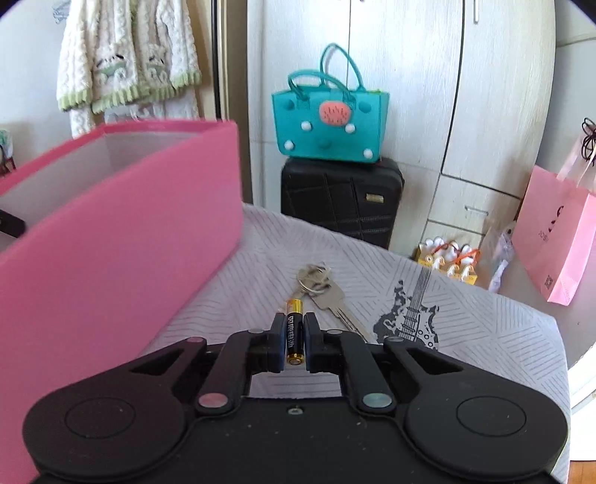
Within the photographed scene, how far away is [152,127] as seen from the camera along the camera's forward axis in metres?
0.224

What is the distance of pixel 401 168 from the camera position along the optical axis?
894 millimetres

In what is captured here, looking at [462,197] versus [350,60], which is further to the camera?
[462,197]

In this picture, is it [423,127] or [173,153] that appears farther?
[423,127]

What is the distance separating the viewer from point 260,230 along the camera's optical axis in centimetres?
26.8

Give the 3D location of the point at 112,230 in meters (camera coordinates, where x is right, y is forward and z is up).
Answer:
(-0.091, 0.117, 0.014)

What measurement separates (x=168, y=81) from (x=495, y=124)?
3.999 feet

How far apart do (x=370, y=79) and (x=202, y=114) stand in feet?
2.566

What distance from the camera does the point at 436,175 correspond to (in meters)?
0.860

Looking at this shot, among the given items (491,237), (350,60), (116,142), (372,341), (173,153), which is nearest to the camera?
(173,153)

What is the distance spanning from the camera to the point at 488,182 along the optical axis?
794 millimetres

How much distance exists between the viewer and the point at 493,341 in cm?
17.3

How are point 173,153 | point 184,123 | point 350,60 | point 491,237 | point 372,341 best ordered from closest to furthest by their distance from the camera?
point 173,153 < point 372,341 < point 184,123 < point 350,60 < point 491,237

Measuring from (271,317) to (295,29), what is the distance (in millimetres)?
942

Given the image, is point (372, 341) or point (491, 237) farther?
point (491, 237)

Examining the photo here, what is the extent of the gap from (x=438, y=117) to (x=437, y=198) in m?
0.306

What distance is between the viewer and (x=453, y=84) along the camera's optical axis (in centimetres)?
64.4

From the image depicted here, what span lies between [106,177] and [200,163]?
0.215 metres

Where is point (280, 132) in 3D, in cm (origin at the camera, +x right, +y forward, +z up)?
(-4.3, 76.3, 37.2)

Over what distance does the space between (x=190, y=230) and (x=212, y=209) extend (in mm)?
26

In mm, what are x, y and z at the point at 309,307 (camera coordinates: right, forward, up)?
(11, 203, -36)

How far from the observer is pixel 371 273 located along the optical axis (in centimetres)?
23.0

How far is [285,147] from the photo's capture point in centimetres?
79.4
